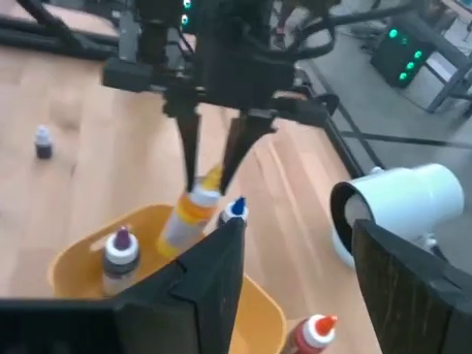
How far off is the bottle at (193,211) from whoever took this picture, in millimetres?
About 303 mm.
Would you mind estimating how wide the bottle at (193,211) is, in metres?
About 0.032 m.
